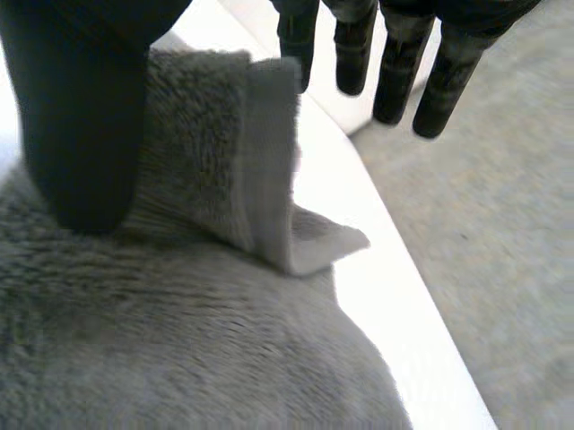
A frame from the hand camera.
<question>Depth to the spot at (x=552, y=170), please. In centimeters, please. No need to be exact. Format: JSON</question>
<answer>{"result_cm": 58}</answer>
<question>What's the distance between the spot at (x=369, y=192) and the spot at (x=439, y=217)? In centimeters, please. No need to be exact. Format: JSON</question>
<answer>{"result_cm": 14}</answer>
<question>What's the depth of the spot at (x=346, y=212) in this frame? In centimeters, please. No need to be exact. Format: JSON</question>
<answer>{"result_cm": 56}</answer>
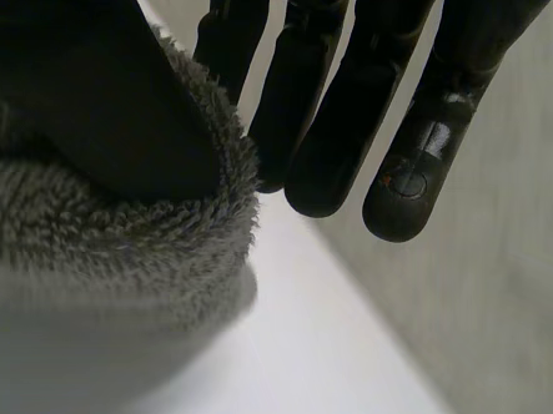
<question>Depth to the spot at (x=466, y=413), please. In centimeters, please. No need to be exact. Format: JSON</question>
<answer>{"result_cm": 62}</answer>
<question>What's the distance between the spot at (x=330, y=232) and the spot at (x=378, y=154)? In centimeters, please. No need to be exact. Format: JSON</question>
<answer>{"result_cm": 12}</answer>
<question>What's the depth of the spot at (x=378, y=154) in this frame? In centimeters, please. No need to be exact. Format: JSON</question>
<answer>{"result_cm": 64}</answer>
